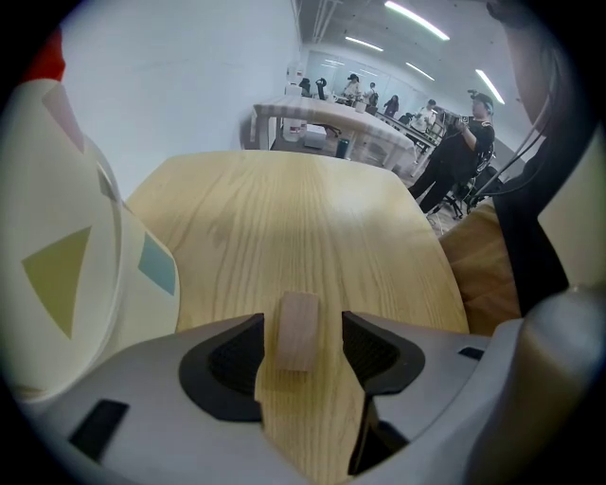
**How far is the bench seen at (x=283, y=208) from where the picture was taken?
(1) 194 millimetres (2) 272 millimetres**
1

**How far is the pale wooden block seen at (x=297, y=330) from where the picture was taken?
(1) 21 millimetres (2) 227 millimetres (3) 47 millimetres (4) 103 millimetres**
4

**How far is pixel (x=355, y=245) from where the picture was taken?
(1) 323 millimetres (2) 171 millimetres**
2

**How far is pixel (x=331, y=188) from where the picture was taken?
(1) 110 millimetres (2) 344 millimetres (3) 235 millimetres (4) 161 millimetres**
3

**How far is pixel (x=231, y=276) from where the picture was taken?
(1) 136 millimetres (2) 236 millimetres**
1

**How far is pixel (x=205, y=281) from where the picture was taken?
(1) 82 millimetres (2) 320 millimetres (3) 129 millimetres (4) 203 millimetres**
3

